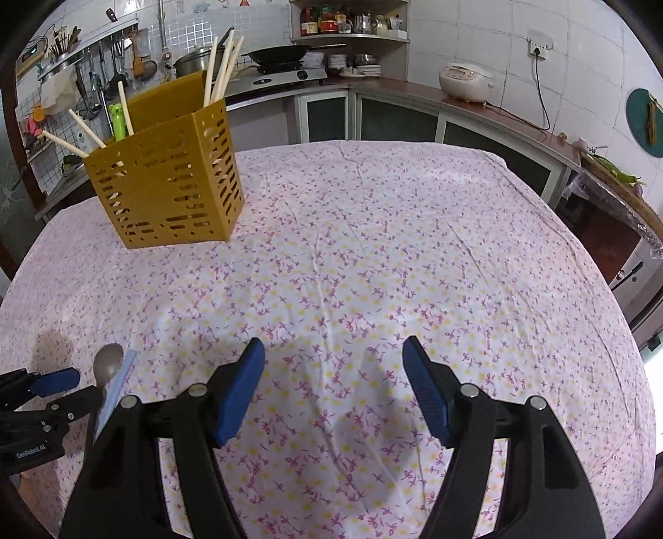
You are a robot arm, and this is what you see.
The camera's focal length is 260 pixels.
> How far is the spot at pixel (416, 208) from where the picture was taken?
Around 26.8 cm.
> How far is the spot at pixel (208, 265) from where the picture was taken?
Around 21.7 cm.
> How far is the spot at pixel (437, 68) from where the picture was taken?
Around 109.0 cm.
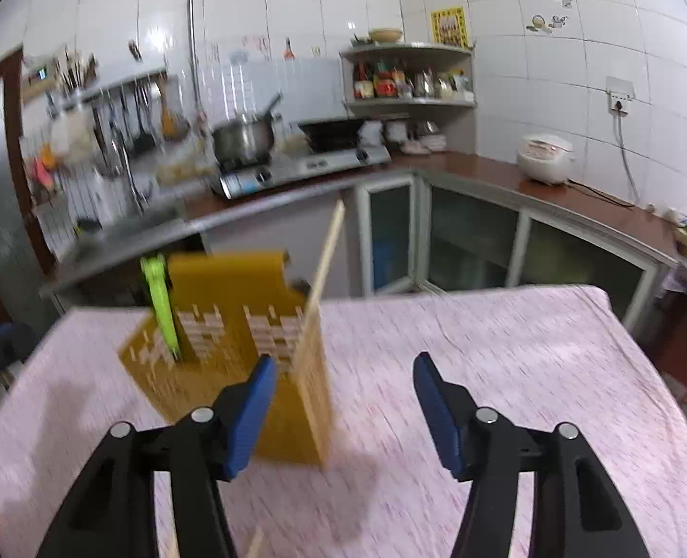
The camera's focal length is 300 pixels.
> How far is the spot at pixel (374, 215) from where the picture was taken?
Around 121.5 cm.
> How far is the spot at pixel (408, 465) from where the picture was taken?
Around 22.0 cm.
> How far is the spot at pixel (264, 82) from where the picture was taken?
Around 121.7 cm.
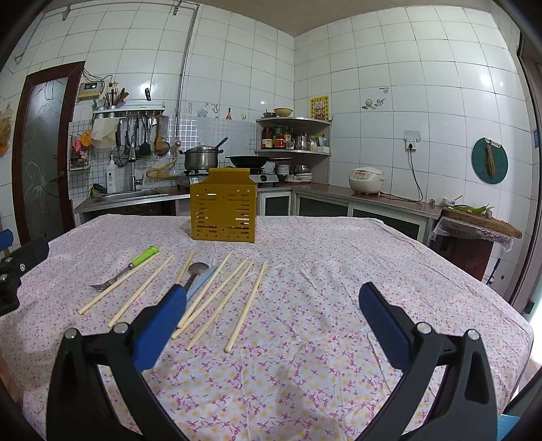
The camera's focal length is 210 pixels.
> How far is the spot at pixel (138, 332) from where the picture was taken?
Around 6.0 cm.
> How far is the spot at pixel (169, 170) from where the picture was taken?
Around 152.8 cm.
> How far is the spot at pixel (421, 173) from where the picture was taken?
Around 132.1 cm.
